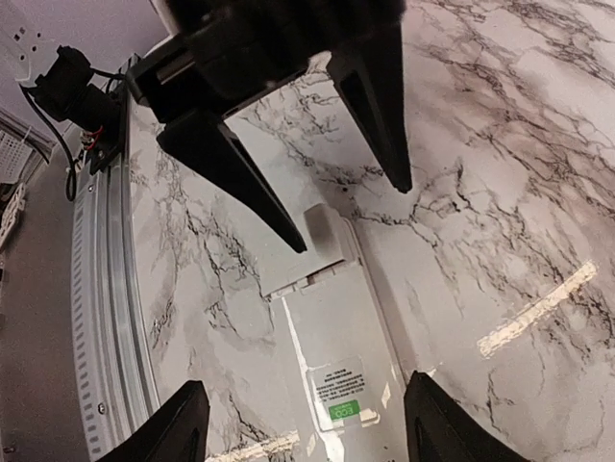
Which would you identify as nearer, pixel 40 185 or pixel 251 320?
pixel 251 320

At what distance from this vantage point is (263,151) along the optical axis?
9.65 inches

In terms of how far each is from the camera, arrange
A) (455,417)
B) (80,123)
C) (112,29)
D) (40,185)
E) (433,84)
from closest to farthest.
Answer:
1. (455,417)
2. (433,84)
3. (80,123)
4. (112,29)
5. (40,185)

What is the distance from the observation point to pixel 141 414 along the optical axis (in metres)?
0.206

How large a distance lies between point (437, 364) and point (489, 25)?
0.792 feet

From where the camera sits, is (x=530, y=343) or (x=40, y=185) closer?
(x=530, y=343)

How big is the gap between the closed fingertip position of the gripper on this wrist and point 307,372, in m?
0.059

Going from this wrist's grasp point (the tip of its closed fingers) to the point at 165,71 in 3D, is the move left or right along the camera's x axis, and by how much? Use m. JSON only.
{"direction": "left", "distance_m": 0.051}

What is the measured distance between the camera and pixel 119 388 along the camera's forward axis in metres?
0.227

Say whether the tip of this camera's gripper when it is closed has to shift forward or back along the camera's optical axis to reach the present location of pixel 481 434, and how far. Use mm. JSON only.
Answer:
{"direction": "back", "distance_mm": 36}

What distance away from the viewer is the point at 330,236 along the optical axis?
0.170 meters

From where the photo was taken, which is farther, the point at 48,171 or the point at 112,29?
the point at 48,171

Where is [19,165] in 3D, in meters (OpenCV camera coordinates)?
(-0.812, -0.184, 0.709)

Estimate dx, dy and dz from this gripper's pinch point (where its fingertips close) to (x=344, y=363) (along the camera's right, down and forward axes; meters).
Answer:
(0.018, 0.010, 0.049)

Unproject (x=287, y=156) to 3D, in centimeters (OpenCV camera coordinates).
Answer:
(-0.9, -5.1, 23.2)

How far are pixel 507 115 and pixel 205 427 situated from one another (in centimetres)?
21.7

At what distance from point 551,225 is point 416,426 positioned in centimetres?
12.0

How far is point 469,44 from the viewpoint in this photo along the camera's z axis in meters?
0.195

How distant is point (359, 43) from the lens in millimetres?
104

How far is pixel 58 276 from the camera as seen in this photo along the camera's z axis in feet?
1.147

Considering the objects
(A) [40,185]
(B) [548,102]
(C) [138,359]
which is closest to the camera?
(B) [548,102]

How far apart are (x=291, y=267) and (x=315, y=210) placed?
33 millimetres

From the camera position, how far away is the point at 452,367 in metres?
0.135

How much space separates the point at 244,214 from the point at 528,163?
18.4 cm

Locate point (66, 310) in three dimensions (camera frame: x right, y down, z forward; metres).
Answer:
(-0.269, 0.094, 0.310)

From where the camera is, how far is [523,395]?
0.373 ft

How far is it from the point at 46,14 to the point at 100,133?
331mm
